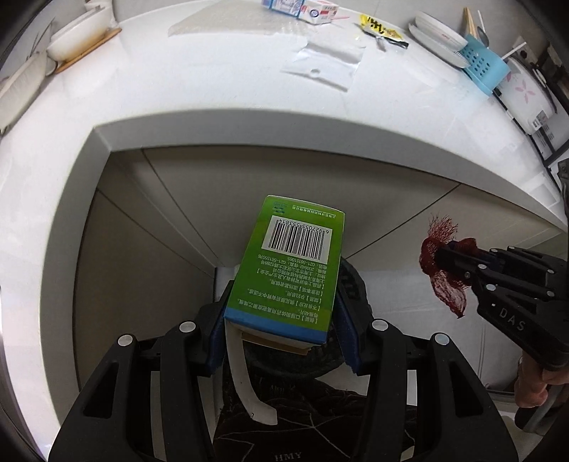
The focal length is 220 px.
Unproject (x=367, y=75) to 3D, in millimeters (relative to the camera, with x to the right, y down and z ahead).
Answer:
(85, -157, 164)

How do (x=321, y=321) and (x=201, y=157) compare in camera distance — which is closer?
(x=321, y=321)

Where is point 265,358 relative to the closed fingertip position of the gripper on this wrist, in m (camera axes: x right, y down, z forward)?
(-0.032, 0.208, 0.248)

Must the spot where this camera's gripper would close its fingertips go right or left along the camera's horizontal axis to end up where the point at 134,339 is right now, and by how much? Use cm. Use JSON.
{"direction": "left", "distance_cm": 5.6}

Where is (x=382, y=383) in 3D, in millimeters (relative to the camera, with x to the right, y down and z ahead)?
(29, 43, 48)

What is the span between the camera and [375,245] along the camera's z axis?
19.18 inches

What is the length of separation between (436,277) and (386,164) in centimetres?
12.4

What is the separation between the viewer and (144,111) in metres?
0.121

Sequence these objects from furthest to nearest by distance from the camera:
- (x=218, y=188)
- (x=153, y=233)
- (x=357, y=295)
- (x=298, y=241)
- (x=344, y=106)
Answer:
1. (x=357, y=295)
2. (x=153, y=233)
3. (x=218, y=188)
4. (x=344, y=106)
5. (x=298, y=241)

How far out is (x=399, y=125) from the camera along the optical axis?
0.464 feet

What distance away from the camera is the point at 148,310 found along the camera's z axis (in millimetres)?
286

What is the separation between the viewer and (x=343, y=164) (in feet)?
0.686

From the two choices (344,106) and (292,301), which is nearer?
(292,301)

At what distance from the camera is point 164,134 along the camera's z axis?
0.141m

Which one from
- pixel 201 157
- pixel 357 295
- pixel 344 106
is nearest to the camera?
pixel 344 106

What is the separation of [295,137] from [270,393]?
0.413m

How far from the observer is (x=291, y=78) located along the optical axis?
0.473 feet

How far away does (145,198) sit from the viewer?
268 millimetres

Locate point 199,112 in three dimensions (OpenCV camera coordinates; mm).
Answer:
(-57, -84, 127)

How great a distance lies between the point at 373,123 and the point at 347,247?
0.401m

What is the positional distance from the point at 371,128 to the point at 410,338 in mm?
139

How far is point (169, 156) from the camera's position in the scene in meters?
0.193

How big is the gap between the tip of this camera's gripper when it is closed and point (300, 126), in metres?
0.113

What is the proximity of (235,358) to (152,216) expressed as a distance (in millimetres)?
287

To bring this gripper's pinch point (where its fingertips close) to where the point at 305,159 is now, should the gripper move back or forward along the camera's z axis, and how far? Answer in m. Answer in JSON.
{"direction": "forward", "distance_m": 0.075}

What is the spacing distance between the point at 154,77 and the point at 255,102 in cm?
11.3

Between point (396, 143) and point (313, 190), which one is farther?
point (313, 190)
